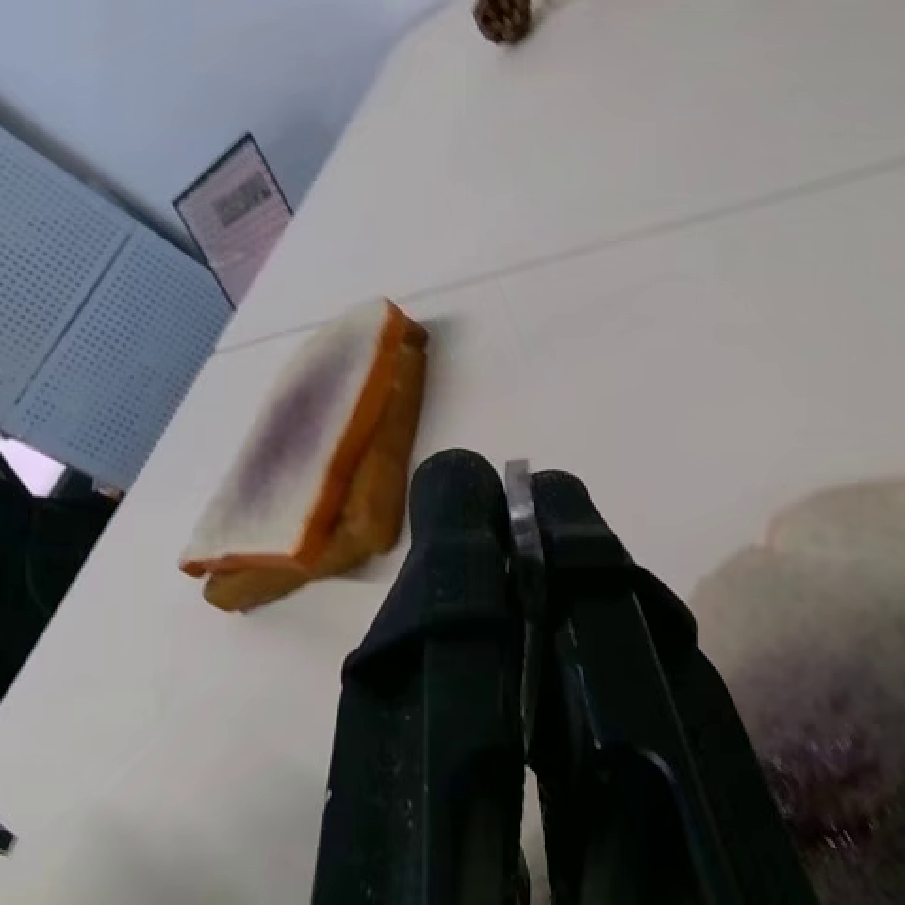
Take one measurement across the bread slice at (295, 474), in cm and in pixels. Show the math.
Actual size ≈ 12.9 cm
Edge pixels: (244, 569), (389, 304)
Size in pixels = √((389 − 244)² + (569 − 304)²) = 302 px
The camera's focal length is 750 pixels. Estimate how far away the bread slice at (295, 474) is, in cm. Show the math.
Distance from the camera = focal length × actual size / size in pixels = 750 × 12.9 / 302 = 32.0 cm
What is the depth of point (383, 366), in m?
0.314
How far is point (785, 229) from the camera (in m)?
0.217
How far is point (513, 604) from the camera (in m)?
0.072
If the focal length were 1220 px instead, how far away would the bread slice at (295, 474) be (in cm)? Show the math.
Distance from the camera = focal length × actual size / size in pixels = 1220 × 12.9 / 302 = 52.1 cm
